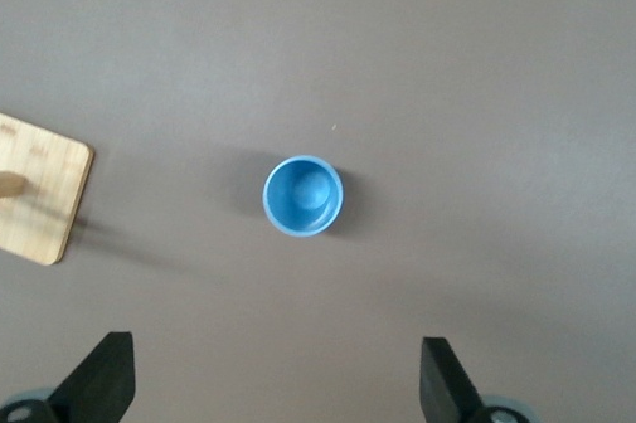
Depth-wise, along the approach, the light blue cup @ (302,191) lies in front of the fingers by 42.7 centimetres.
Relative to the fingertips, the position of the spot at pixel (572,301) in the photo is higher.
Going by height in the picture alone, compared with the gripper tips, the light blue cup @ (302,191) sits higher.
